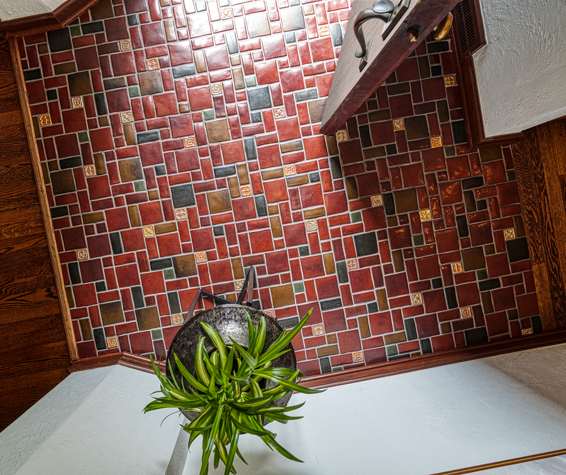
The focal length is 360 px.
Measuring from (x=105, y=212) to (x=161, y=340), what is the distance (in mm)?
912

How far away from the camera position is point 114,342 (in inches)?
91.3

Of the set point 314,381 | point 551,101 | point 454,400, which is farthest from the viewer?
point 314,381

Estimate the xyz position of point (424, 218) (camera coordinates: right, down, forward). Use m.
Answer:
(0.94, -0.12, 2.36)

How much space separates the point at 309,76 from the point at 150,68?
102cm

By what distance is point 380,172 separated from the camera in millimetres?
2338

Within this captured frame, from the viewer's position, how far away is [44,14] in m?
2.20

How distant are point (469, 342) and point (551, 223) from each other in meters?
0.94

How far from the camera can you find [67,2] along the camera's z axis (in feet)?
7.22

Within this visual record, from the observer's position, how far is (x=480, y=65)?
82.7 inches

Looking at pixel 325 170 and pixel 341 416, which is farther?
pixel 325 170

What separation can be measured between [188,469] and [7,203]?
6.40 ft

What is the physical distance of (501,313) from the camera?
7.78 ft

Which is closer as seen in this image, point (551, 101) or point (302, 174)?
point (551, 101)

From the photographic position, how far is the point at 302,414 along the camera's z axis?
1956 millimetres

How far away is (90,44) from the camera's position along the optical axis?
2.28 metres

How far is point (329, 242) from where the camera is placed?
2.36 meters

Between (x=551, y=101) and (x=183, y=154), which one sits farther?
(x=183, y=154)

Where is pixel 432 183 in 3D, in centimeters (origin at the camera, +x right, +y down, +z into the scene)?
(99, -36, 235)

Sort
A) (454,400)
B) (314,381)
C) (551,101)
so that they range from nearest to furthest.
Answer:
1. (551,101)
2. (454,400)
3. (314,381)

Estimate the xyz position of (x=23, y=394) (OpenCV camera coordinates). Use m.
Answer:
(-1.65, 1.00, 2.27)

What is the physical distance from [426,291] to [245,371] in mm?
1556

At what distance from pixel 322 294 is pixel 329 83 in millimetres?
1376
